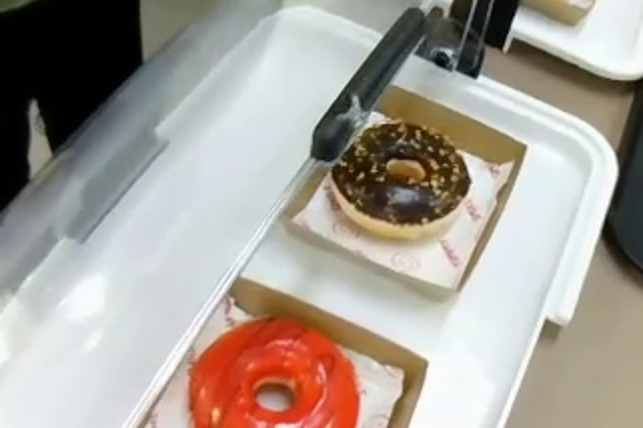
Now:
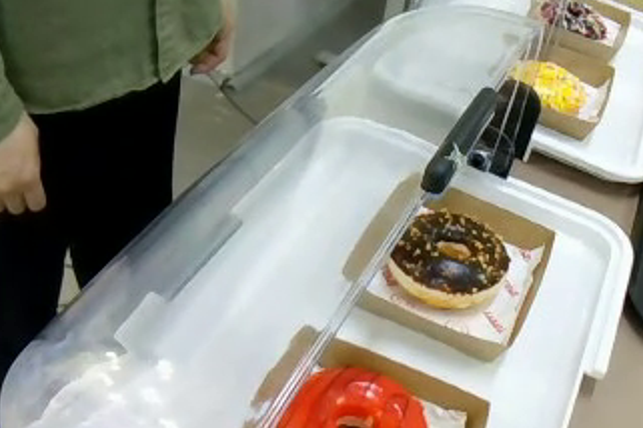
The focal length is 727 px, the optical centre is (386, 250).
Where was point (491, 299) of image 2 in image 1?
[449, 225]
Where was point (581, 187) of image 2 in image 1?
[569, 83]
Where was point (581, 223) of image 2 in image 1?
[561, 131]
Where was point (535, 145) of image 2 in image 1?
[516, 34]
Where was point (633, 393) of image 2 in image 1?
[604, 338]
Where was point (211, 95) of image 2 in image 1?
out of view
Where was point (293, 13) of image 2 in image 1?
out of view
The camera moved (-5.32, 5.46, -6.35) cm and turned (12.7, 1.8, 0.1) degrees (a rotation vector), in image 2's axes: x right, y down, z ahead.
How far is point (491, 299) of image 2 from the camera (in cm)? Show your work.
Match in image 1: (449, 225)
Lens distortion: small
Without the rotation = (449, 225) rotated by (-12.7, -1.8, -0.1) degrees = (427, 388)
Disparity in y = 388 − 299 = 89 px
Pixels from centre = 388 − 250 = 138 px
Depth = (focal length × move down − pixels from centre × move ahead) / disparity = (727 × 5.46 − 138 × (-6.35)) / 89 = (3969.42 − (-876.3)) / 89 = 4845.72 / 89 = 54.4 cm
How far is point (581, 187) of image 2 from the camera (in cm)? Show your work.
Match in image 1: (569, 83)
Lens distortion: too large to triangulate
Depth by eye ≈ 69.1 cm
